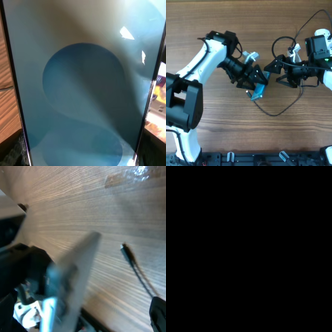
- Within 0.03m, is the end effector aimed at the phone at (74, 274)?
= yes
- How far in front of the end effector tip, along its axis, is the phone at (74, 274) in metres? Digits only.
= 0.012
